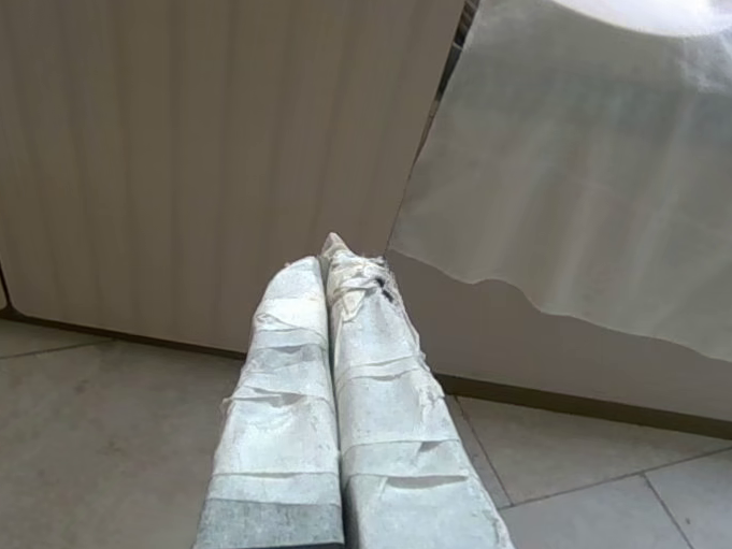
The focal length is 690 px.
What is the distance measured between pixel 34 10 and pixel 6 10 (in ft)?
0.08

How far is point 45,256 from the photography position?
2.390 feet

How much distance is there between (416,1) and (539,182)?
8.32 inches

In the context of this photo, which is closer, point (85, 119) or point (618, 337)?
point (85, 119)

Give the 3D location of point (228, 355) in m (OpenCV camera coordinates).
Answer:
(-0.181, 0.106, 0.885)

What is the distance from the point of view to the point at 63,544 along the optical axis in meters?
0.68

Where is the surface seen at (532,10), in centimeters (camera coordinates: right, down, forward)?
(12.5, -20.3, 56.4)

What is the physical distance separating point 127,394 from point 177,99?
400 mm

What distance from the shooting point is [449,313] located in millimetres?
797

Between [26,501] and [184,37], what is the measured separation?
51.4 cm

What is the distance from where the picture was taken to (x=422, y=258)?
71.7 cm

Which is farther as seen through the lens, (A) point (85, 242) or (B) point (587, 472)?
(B) point (587, 472)

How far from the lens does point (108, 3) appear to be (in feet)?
1.71

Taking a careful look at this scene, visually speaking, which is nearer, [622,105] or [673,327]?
[622,105]

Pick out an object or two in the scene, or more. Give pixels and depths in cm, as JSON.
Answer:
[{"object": "cabinet", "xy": [181, 117], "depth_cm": 59.5}, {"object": "cloth", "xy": [675, 160], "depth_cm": 63.7}]

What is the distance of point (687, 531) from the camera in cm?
88.6

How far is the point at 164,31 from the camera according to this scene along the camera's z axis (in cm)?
53.7

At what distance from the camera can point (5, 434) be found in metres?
0.74
